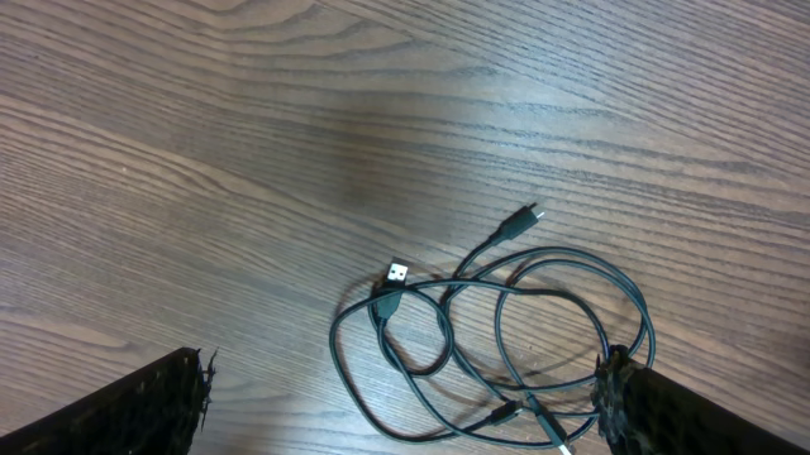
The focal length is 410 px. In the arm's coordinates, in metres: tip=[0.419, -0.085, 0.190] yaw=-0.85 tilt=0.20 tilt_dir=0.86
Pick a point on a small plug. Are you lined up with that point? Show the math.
Small plug: at (386, 305)
Where the gripper would land: (413, 206)
Gap right in the image ~ -0.017 m
Gap up in the image ~ -0.073 m
Image right, in the arm's axes = (cos(yaw), sin(yaw)) = (cos(-0.85), sin(-0.85)) = (0.660, -0.751)
Image up, in the arm's axes = (-sin(yaw), cos(yaw)) = (0.751, 0.660)
Move = gap right * image right + gap up * image up = -0.017 * (0.660, -0.751) + (-0.073) * (0.751, 0.660) = (-0.066, -0.035) m
Target = tip + move = (0.419, -0.085) + (-0.066, -0.035) = (0.353, -0.120) m
Distance to move = sqrt((-0.066)**2 + (-0.035)**2) = 0.075 m
Lined up (within 0.02 m)? 0.075 >= 0.02, so no
